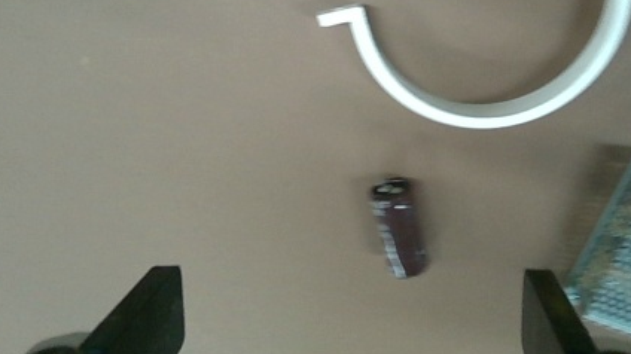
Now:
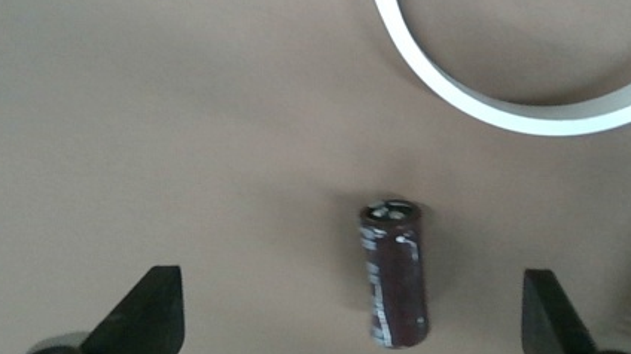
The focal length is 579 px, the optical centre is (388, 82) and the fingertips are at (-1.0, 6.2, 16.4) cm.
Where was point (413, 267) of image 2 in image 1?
[413, 223]
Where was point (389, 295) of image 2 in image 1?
[398, 244]
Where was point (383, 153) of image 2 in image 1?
[380, 146]
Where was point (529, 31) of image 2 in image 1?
[474, 53]
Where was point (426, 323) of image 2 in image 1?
[427, 258]
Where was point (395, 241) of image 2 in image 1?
[398, 208]
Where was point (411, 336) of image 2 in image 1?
[416, 269]
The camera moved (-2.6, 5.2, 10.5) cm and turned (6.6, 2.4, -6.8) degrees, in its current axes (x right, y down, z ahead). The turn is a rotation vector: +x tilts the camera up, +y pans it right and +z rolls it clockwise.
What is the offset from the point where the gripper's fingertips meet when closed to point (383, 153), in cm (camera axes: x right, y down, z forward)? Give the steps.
Match in image 1: (380, 146)
Lens distortion: small
Without the rotation = (380, 146) rotated by (-6.6, -2.4, 6.8) degrees = (344, 212)
Disparity in y = 212 - 153 = 59 px
Pixels from centre = 212 - 82 = 130 px
Depth = (focal length * move down - pixels from centre * move ahead) / disparity = (579 * 5.2 - 130 * 10.5) / 59 = (3010.8 - 1365) / 59 = 1645.8 / 59 = 27.9 cm
Right of the camera = (x - centre x) * depth / focal length = (383 - 388) * 27.9 / 579 = -0.2 cm
Down from the camera = (y - centre y) * depth / focal length = (153 - 82) * 27.9 / 579 = 3.4 cm
From the fingertips = (right, down, depth) - fingertips = (-0.2, 3.4, 27.9) - (-1.0, 6.2, 16.4) = (0.8, -2.8, 11.5) cm
If I closed now, would that point be between the fingertips? no
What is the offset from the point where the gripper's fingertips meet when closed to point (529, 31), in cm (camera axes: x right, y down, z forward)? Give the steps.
Match in image 1: (474, 53)
Lens distortion: small
Without the rotation = (474, 53) rotated by (-6.6, -2.4, 6.8) degrees = (448, 129)
Disparity in y = 129 - 31 = 98 px
Pixels from centre = 129 - 82 = 47 px
Depth = (focal length * move down - pixels from centre * move ahead) / disparity = (579 * 5.2 - 47 * 10.5) / 98 = (3010.8 - 493.5) / 98 = 2517.3 / 98 = 25.7 cm
Right of the camera = (x - centre x) * depth / focal length = (529 - 388) * 25.7 / 579 = 6.3 cm
Down from the camera = (y - centre y) * depth / focal length = (31 - 82) * 25.7 / 579 = -2.3 cm
From the fingertips = (right, down, depth) - fingertips = (6.3, -2.3, 25.7) - (-1.0, 6.2, 16.4) = (7.3, -8.5, 9.3) cm
If I closed now, would that point be between the fingertips? no
